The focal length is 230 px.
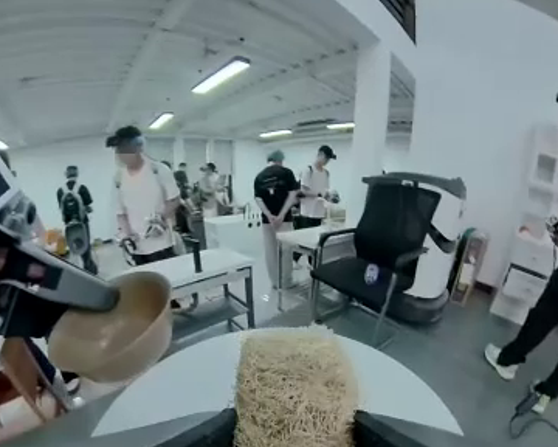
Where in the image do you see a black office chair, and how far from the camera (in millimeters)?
(396,244), 1314 millimeters

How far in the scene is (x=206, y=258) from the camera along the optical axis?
1.439 m

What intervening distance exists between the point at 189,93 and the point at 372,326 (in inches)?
174.26

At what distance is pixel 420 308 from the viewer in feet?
4.514

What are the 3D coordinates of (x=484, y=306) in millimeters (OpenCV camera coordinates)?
(1984, 667, 1670)

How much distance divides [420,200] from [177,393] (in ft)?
4.886

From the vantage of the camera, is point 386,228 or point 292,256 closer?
point 386,228

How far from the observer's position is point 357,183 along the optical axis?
2187 millimetres

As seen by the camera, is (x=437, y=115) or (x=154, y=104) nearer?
(x=437, y=115)

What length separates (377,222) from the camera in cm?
146.5

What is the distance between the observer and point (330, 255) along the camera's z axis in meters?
2.005

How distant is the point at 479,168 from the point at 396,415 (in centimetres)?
282.8

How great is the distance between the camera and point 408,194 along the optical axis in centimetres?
138.2

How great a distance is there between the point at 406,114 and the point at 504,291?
155.78 inches

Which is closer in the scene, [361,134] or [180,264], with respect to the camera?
[180,264]

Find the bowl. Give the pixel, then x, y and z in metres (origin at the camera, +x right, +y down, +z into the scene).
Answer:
(115, 326), at (-0.162, 0.089, 0.187)

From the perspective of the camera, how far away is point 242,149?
228.96 inches

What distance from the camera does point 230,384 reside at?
0.291 m

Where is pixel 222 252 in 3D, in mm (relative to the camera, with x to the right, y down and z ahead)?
(-381, 183, 1555)
